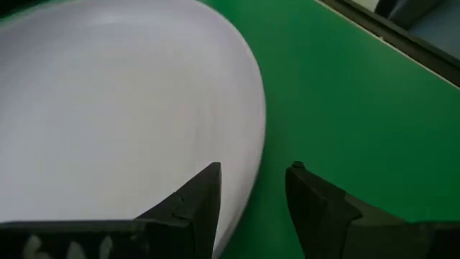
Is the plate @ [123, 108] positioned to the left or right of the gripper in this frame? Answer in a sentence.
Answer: The lateral correction needed for the plate @ [123, 108] is to the left.
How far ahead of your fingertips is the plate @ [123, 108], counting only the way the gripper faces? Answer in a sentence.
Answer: The forward distance from the fingertips along the gripper's pointing direction to the plate @ [123, 108] is 7.7 cm.
